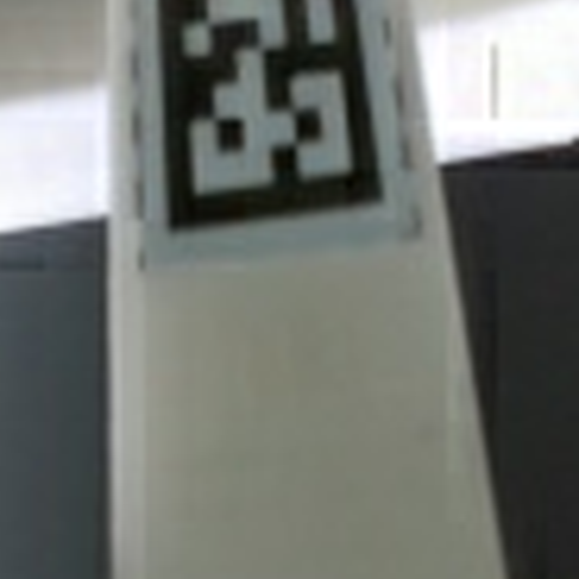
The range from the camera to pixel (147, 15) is 99 millimetres.
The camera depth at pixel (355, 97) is 97 millimetres.
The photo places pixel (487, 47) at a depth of 203 millimetres.
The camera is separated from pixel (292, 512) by 82 millimetres.
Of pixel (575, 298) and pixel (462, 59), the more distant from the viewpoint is pixel (575, 298).
